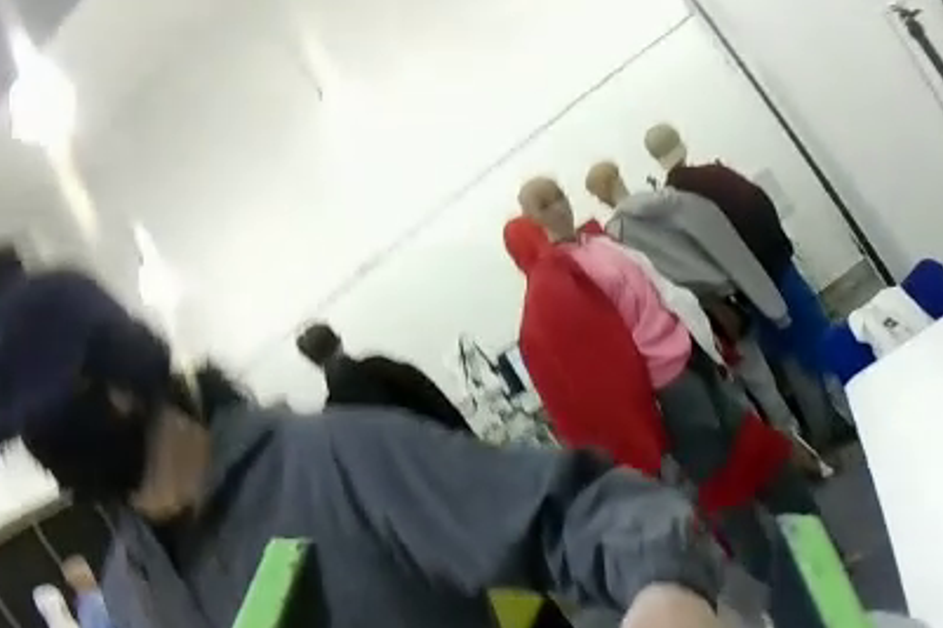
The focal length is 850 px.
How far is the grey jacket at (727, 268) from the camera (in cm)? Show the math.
Physical size ≈ 75.6 cm
Edge pixels: (630, 196), (785, 311)
Size in the image = √((785 − 630)² + (311 − 196)²) = 193 px
Distance from the camera = focal length × physical size / size in the image = 850 × 75.6 / 193 = 333.0 cm
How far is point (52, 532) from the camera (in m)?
6.994
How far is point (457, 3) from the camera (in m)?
5.202
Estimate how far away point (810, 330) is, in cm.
320.5
